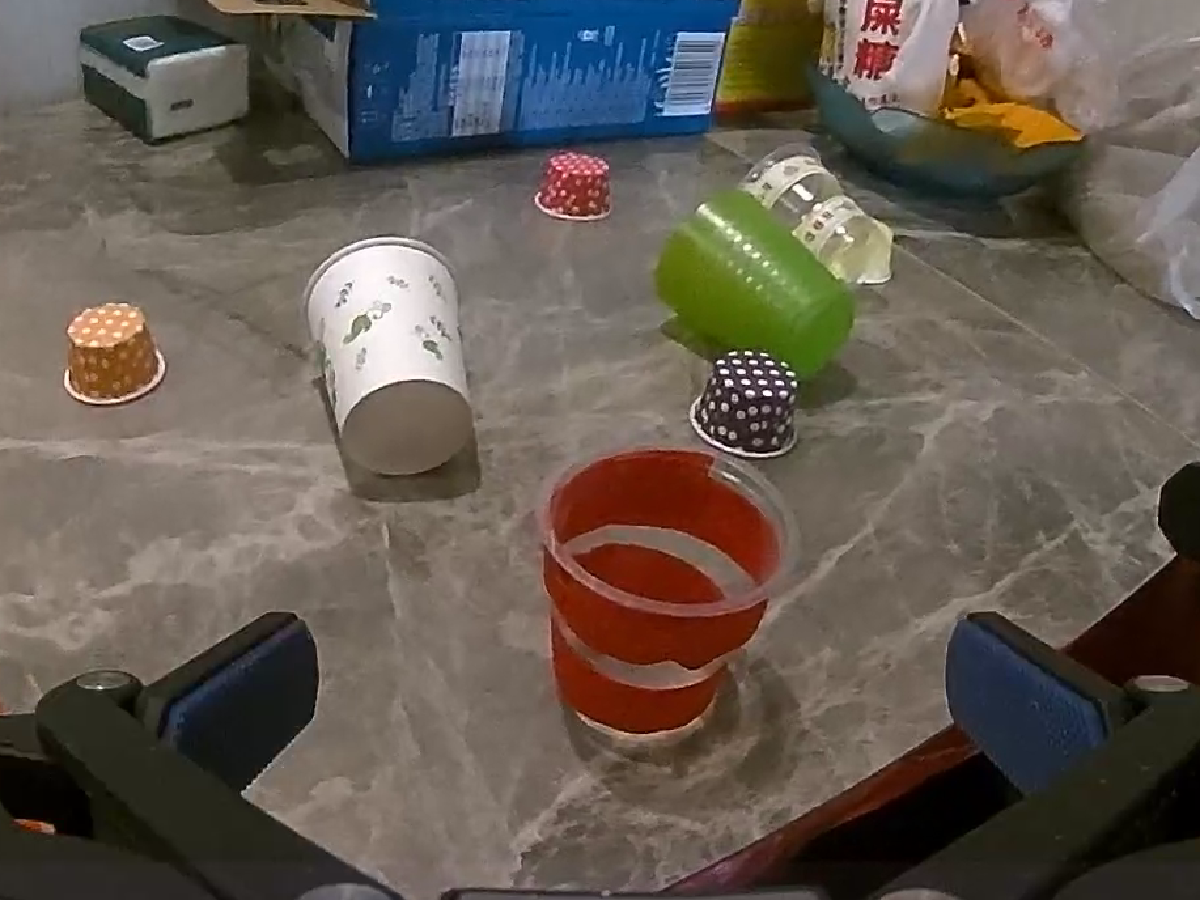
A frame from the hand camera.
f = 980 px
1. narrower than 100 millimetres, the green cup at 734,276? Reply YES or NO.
YES.
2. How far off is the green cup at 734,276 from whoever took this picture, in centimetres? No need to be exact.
It's roughly 46 centimetres from the lens.
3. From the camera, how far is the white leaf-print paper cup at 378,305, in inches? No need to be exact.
The depth is 15 inches.
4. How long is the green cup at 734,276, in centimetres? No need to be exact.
Probably 10 centimetres.
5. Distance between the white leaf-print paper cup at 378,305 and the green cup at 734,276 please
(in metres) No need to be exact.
Around 0.17 metres, point to point.
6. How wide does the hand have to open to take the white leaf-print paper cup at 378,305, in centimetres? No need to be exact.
6 centimetres or so.
